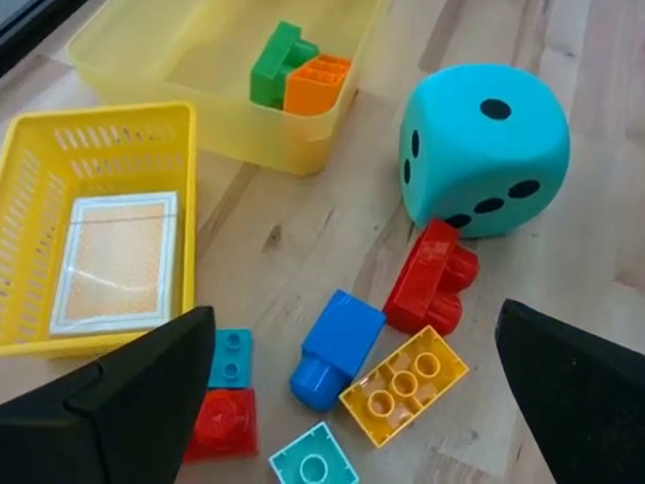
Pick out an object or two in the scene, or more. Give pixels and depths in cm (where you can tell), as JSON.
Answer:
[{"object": "clear yellow bin", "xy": [164, 54]}, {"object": "orange brick", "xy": [320, 78], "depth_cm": 29.2}, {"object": "yellow mesh basket", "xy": [24, 175]}, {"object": "red brick", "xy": [433, 277], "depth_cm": 24.7}, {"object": "blue brick", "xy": [333, 344], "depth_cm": 22.5}, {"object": "green brick", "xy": [277, 61], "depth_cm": 32.7}]

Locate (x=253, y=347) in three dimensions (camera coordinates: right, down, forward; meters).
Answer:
(-0.041, 0.062, 0.256)

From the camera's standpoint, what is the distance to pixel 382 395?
0.225 m

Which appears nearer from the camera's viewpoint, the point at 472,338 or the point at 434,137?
the point at 434,137

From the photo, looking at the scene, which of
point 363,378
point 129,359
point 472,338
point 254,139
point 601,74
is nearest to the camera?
point 129,359

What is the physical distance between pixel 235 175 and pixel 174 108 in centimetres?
6.6

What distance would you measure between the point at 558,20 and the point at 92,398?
1.635ft

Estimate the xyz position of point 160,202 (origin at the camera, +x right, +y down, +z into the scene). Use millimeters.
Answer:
(-102, -25, 272)

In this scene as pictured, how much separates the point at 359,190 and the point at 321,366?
5.45 inches

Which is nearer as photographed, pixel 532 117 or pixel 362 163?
pixel 532 117

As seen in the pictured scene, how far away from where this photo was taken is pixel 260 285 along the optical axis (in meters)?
0.276

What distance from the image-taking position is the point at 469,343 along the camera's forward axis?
260 millimetres

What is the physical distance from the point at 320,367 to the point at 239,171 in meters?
0.163

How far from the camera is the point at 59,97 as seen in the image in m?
0.353

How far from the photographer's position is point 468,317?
0.268m

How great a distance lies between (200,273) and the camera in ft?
0.914

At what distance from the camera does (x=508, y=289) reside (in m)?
0.278

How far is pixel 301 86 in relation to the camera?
0.277m
